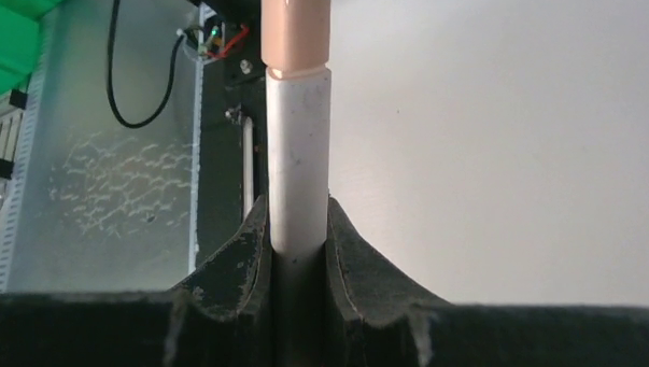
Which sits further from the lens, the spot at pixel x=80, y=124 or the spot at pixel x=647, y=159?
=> The spot at pixel x=80, y=124
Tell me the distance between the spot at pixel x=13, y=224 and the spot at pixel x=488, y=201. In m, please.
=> ~0.643 m
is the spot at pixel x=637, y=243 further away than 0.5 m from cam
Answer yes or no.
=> No
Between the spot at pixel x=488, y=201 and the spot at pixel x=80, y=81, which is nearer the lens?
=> The spot at pixel x=488, y=201
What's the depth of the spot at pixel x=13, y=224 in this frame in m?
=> ~0.648 m
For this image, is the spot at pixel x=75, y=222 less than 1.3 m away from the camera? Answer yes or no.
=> Yes
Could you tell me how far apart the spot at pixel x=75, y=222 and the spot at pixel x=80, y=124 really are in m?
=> ~0.147 m
